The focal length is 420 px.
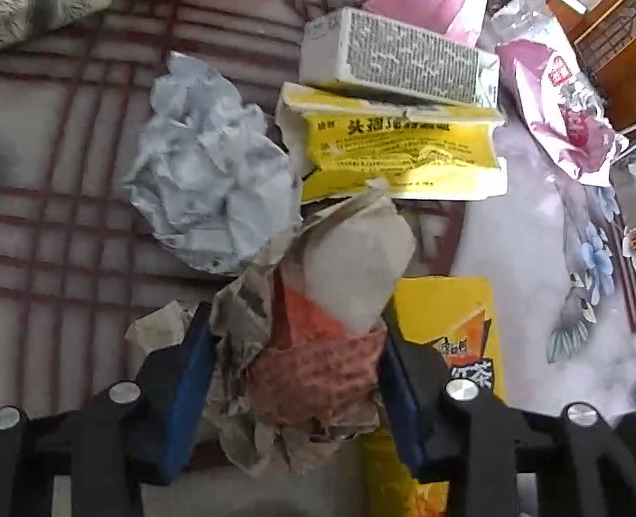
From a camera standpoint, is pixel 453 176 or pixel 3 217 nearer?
pixel 3 217

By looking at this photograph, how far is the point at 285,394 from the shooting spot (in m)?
0.091

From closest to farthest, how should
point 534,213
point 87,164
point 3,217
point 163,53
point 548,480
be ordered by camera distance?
point 548,480
point 3,217
point 87,164
point 163,53
point 534,213

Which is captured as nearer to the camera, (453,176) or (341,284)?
(341,284)

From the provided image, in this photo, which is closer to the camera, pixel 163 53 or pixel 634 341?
pixel 163 53

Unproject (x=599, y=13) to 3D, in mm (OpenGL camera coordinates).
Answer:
(1759, 1403, -1771)

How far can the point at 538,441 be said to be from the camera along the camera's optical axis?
0.069 m

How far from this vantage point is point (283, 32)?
232 millimetres

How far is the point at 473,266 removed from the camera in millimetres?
230

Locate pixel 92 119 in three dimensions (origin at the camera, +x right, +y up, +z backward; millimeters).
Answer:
(-106, 63, -167)

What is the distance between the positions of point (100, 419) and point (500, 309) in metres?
0.219

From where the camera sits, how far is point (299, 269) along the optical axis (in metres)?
0.088

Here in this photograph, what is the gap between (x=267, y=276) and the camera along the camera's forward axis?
9.0 centimetres

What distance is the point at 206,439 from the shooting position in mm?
149

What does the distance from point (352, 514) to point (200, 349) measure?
121mm

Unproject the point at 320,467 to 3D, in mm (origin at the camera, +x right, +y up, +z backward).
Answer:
(2, -90, -162)

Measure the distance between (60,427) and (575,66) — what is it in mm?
420

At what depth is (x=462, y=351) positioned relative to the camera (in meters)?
0.164

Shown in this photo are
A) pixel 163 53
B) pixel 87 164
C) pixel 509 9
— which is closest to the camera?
pixel 87 164

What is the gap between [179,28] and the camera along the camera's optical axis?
0.203m

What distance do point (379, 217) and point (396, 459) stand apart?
0.109m

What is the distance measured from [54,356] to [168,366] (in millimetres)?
84

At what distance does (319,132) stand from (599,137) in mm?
256
